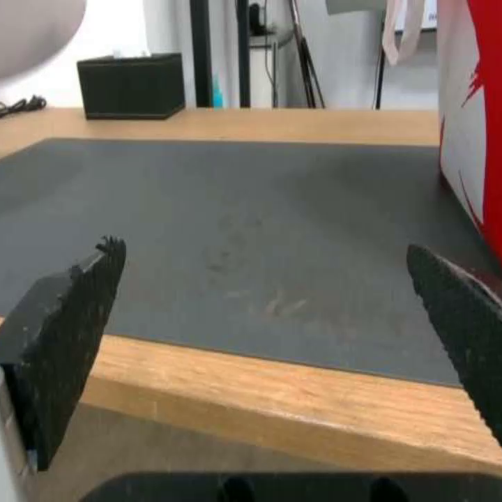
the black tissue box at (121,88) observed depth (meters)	0.74
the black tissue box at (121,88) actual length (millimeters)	226
